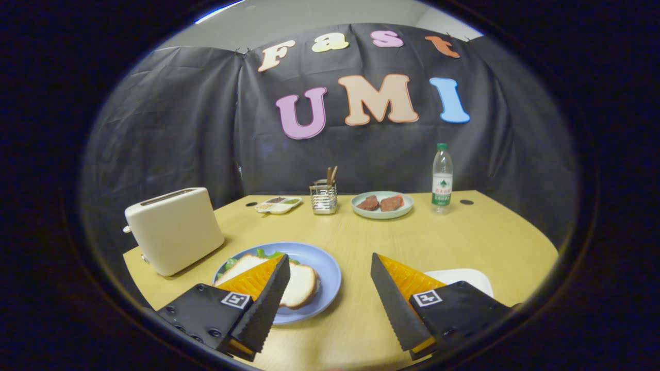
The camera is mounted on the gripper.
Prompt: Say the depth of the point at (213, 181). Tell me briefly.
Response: Around 78.6 cm.

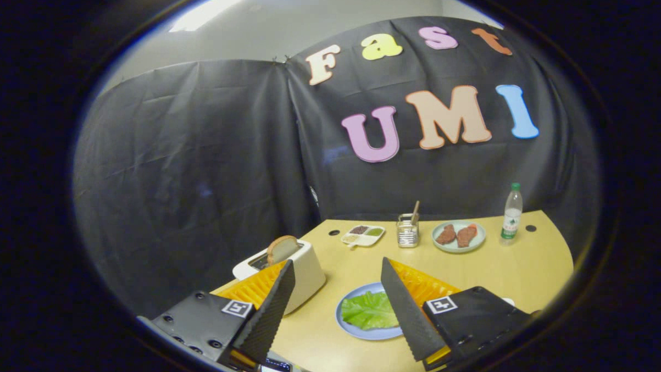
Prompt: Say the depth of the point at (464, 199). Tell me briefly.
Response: Around 71.0 cm.

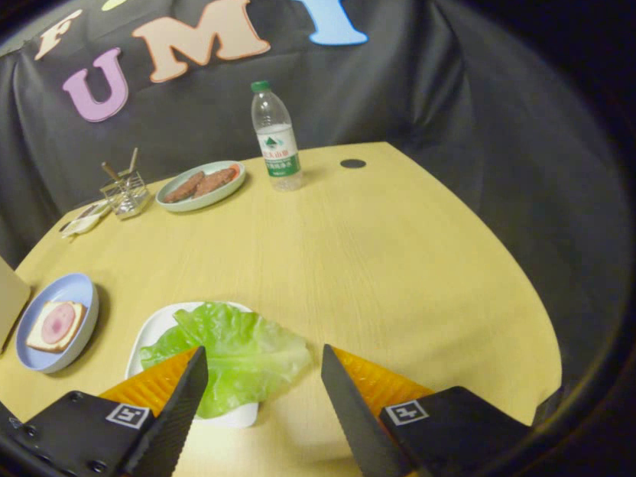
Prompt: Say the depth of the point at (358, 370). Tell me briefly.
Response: Around 11.2 cm.

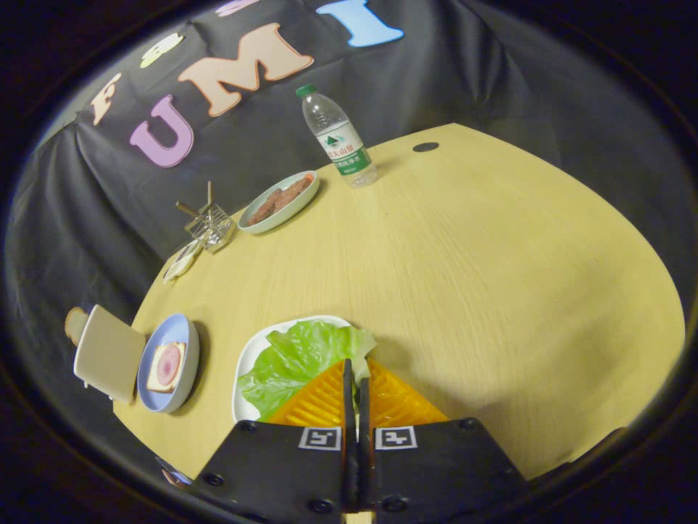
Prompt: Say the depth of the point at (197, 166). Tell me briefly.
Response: Around 68.7 cm.

